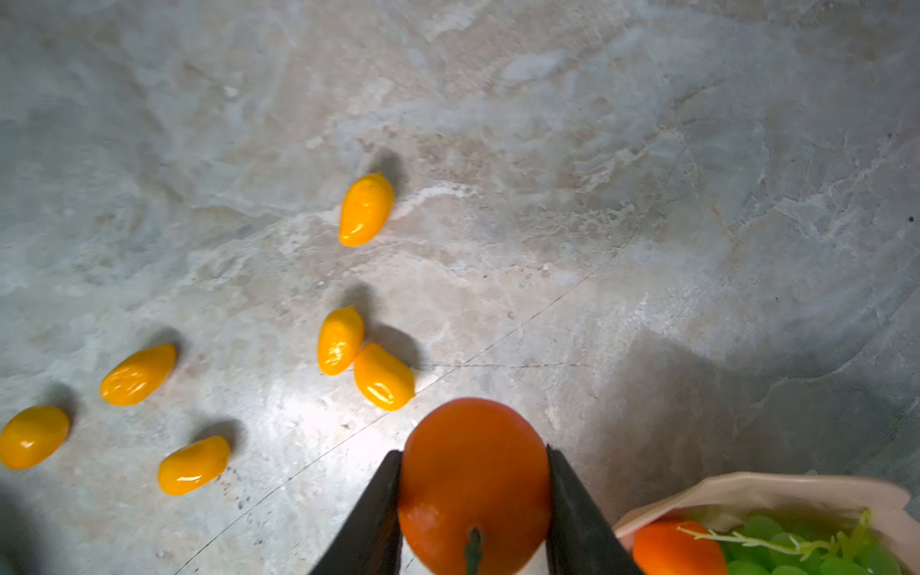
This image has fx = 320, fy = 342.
[request] Is the tangerine at (474, 473) at a distance of at most 0.05 m from the gripper's fingertips, in a straight line?
(A) Yes
(B) No
[reply] A
[request] Which way — left or right — should the gripper slide to avoid the kumquats at (365, 209)?
(A) left
(B) right
[reply] B
[request] I need the image direction: is the tangerine at (474, 473) up or down from the kumquats at (365, 209) in this shot?
(A) down
(B) up
[reply] A
[request] If the kumquats at (365, 209) were pushed to the tangerine at (474, 473), would it move closer to the viewer or farther from the viewer?
(A) closer
(B) farther
[reply] A
